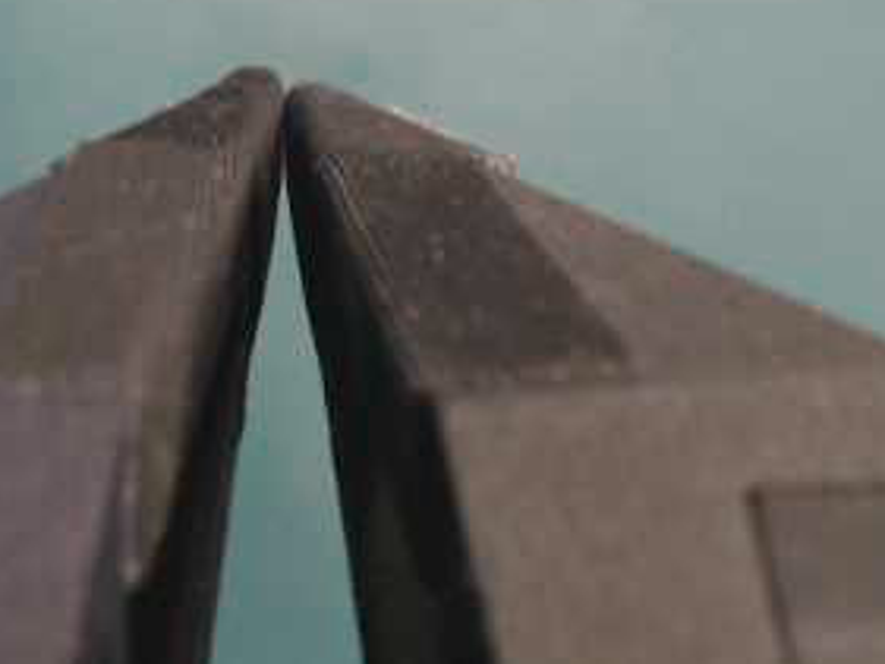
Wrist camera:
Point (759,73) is 0.0 inches above the tabletop.
